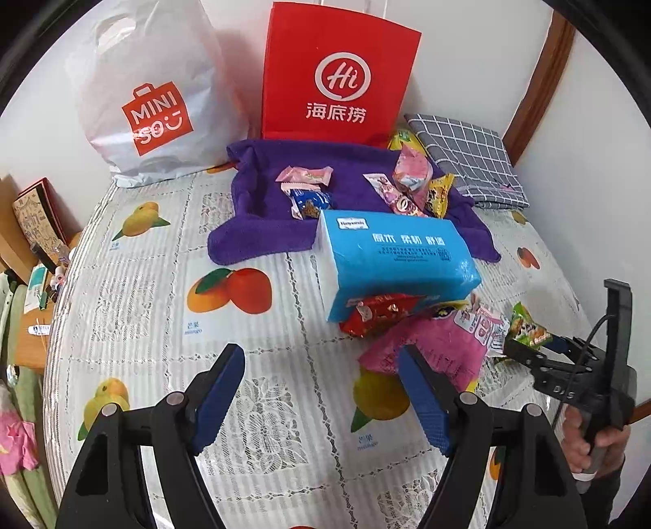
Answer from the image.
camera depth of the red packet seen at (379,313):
177 mm.
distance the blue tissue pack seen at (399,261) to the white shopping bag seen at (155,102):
352 mm.
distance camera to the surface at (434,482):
145 mm.
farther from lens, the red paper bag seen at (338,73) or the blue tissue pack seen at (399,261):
The red paper bag.
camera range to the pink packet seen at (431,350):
164 mm.
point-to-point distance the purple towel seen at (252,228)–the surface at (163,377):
159 mm.
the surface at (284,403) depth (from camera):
176 mm.
